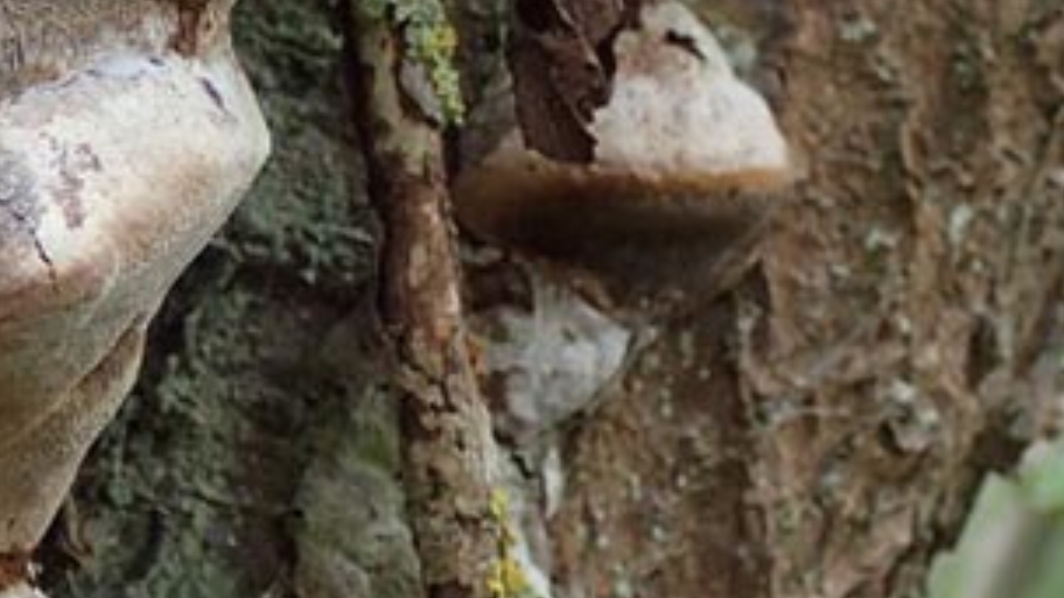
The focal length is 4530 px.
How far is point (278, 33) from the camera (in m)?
0.382
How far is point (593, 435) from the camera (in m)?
0.406
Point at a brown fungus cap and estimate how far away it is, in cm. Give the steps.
Pixel: (642, 176)
Endpoints: (495, 246), (768, 106)
Size in pixels = √((768 − 495)² + (246 − 106)²) = 307 px
Physical size ≈ 2.7 cm
Depth = focal length × physical size ÷ size in pixels = 4530 × 2.7 ÷ 307 = 39.8 cm
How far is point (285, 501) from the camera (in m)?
0.390
